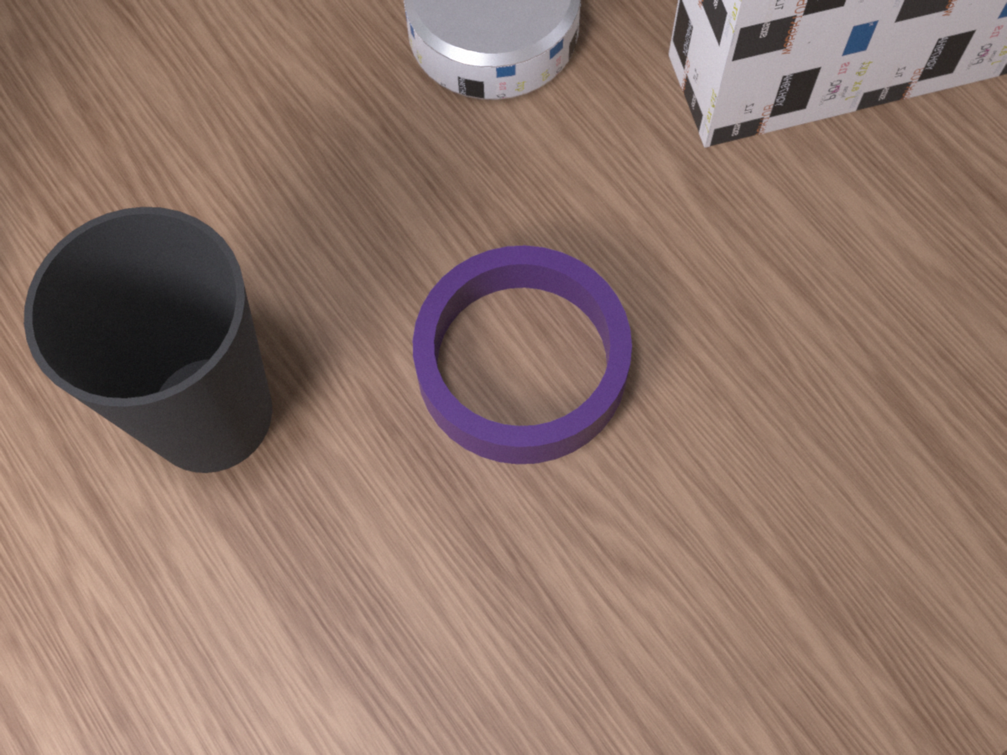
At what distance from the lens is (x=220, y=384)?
0.446 metres

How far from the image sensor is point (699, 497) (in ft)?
1.730

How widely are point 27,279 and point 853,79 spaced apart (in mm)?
395

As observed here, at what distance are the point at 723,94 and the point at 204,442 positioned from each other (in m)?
0.274

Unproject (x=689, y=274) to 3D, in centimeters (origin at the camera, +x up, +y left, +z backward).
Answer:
(4.7, -8.6, -56.7)

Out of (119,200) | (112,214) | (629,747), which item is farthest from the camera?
(119,200)

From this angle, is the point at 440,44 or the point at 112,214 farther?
the point at 440,44

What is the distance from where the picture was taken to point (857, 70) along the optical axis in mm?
563

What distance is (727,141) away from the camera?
1.940 feet

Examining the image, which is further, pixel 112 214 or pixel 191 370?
pixel 191 370

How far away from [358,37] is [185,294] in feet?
0.622

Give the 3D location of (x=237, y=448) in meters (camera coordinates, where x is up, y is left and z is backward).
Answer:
(-0.030, 0.112, -0.517)

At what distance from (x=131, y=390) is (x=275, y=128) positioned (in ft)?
0.515

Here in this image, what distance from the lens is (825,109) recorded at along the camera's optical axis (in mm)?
588

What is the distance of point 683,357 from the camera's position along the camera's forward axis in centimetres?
55.1

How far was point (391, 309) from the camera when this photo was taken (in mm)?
562

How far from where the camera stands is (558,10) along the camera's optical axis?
1.904ft

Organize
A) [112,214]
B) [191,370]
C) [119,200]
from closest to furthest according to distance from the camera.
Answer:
[112,214]
[191,370]
[119,200]

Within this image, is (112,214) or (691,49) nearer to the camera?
(112,214)

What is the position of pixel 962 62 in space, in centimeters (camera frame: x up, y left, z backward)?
(14.9, -21.7, -58.2)

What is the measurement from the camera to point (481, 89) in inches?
23.29

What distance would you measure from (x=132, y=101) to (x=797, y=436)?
0.359 metres

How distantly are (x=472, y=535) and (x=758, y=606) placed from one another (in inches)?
4.82
